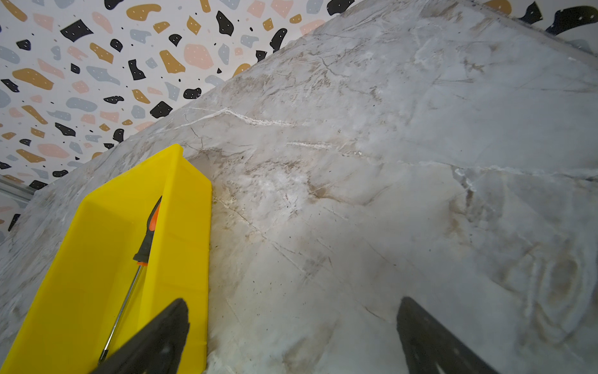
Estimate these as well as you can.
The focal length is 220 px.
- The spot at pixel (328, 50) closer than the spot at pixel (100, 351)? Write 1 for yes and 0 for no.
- 0
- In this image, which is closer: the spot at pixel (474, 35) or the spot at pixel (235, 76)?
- the spot at pixel (474, 35)
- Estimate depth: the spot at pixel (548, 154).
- 183 millimeters
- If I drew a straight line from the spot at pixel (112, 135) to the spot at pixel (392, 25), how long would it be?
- 699 millimeters
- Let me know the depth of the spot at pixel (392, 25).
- 359 millimeters
